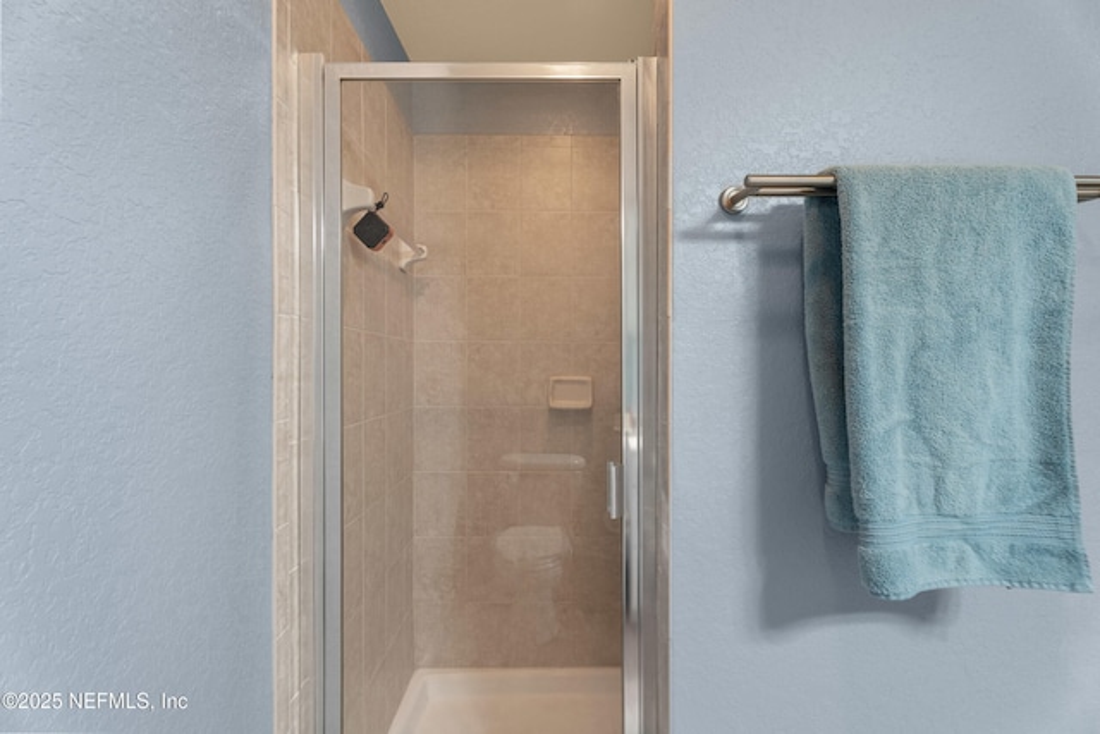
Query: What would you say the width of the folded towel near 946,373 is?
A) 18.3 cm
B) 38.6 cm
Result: B) 38.6 cm
